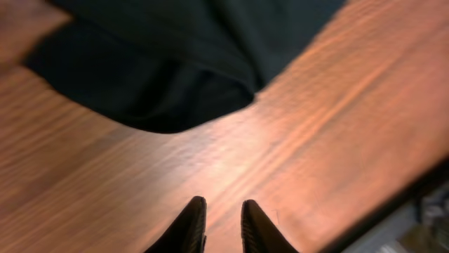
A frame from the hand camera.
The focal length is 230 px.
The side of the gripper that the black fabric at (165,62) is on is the left.
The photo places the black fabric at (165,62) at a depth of 14.2 centimeters.
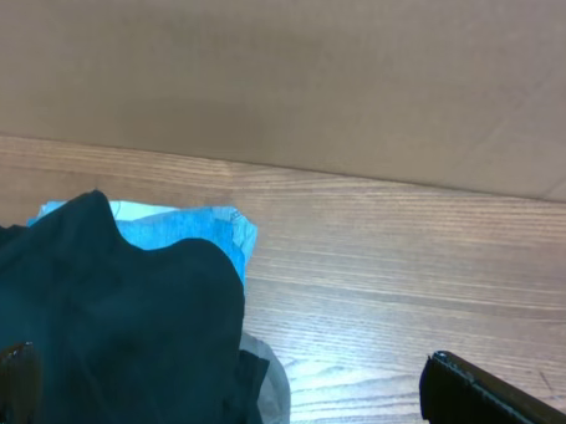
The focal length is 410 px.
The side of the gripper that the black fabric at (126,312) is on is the left.
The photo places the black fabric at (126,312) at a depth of 27.9 centimeters.
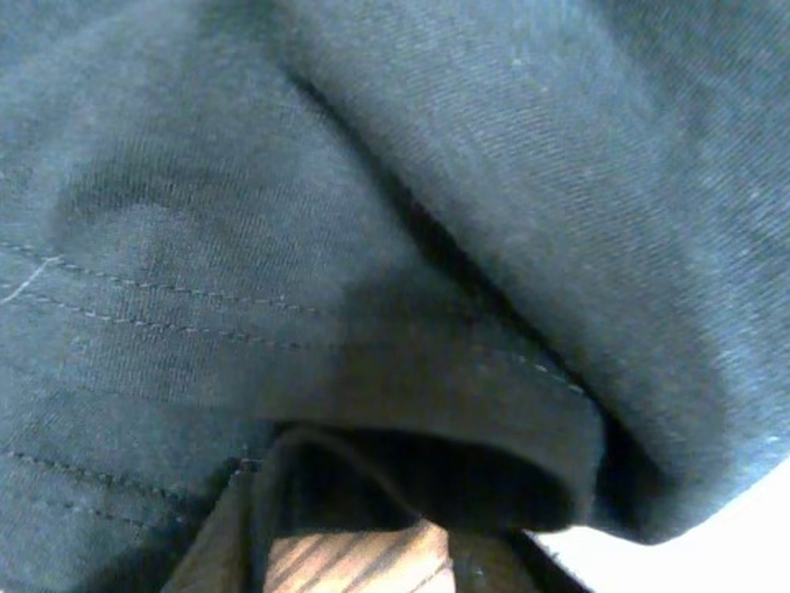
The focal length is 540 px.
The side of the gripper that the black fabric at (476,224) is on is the right.
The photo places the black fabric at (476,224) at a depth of 7.8 centimeters.
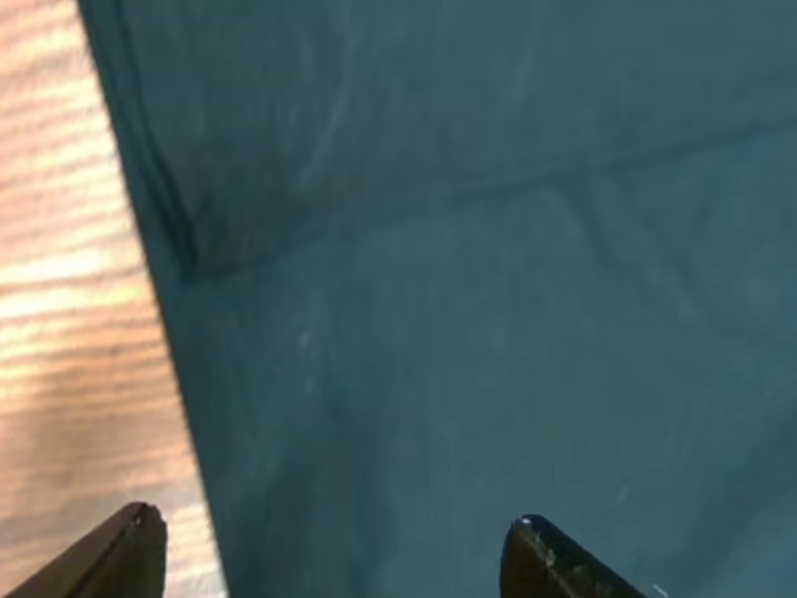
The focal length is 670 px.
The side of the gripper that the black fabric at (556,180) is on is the right.
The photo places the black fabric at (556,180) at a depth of 22.7 centimeters.
